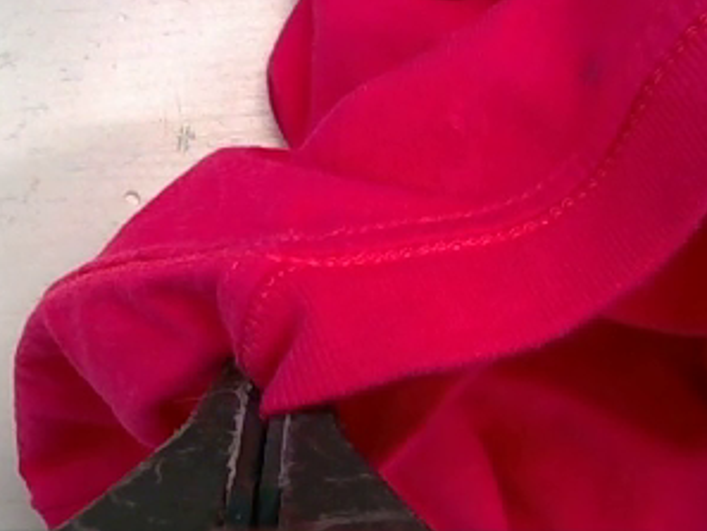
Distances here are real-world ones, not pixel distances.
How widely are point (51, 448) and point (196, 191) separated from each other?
0.208 ft

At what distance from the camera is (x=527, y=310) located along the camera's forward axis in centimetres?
11.5

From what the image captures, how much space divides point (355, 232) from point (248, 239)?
0.017m

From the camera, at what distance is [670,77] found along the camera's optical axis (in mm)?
112

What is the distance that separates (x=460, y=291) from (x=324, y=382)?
2.0 cm

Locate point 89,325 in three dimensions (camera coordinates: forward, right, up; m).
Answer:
(0.141, -0.040, -0.009)

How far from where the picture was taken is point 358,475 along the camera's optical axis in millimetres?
97

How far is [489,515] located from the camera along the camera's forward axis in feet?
0.673

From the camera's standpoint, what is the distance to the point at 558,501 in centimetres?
20.5

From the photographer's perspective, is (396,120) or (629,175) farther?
(396,120)

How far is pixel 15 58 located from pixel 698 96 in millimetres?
180

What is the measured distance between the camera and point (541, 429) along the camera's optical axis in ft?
0.669

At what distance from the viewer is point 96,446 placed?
0.585 ft

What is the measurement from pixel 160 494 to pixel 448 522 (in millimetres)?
122

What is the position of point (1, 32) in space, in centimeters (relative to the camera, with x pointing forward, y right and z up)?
(23.4, -9.0, 5.9)

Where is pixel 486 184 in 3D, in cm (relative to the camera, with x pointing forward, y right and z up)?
(13.1, 1.8, 1.1)

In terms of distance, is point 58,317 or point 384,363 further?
point 58,317

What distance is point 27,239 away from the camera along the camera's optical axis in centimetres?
23.3

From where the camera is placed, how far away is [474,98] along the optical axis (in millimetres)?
140

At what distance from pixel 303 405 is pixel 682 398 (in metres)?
0.117

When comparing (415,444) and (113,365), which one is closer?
(113,365)

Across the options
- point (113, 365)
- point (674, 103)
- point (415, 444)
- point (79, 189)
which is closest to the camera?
point (674, 103)

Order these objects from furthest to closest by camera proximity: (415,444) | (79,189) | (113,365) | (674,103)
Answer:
1. (79,189)
2. (415,444)
3. (113,365)
4. (674,103)
